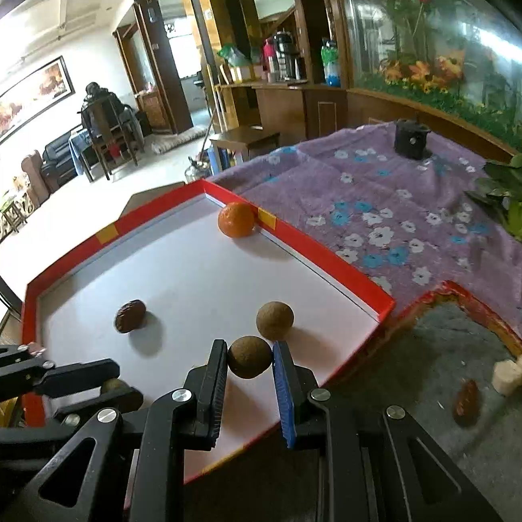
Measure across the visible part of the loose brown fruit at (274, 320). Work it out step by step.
True size ~ 2.4 cm
Edge pixels: (258, 310), (289, 330)
Apparent size = sqrt((289 - 258)**2 + (330 - 310)**2) = 37 px
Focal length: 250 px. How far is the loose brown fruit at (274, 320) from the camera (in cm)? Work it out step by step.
Distance from the camera = focal length * true size / apparent size = 250 * 2.4 / 37 = 16.2 cm
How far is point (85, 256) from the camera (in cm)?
24.6
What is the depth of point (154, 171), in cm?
228.1
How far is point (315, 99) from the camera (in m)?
1.042
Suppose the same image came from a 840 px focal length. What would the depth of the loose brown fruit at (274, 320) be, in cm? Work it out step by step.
Distance from the camera = focal length * true size / apparent size = 840 * 2.4 / 37 = 54.5 cm
